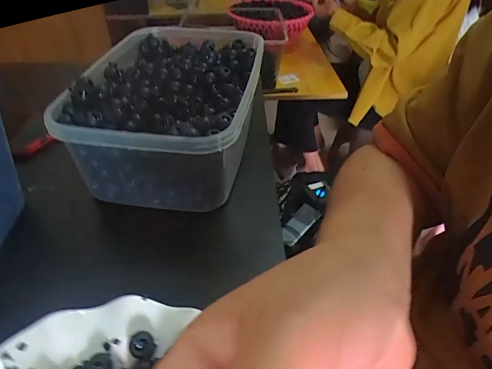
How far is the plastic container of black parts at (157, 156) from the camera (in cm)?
39.8
